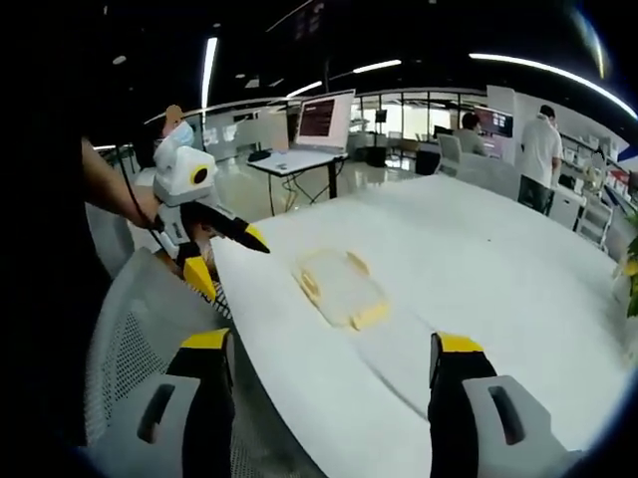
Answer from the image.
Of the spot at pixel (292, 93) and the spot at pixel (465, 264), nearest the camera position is the spot at pixel (465, 264).
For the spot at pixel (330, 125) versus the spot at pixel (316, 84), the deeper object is the spot at pixel (316, 84).
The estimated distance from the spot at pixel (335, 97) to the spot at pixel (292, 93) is 5.80 m.
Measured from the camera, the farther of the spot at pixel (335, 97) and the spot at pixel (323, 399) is the spot at pixel (335, 97).
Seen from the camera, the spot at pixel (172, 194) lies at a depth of 0.19 m.
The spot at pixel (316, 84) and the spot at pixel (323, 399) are 6.28 m apart.
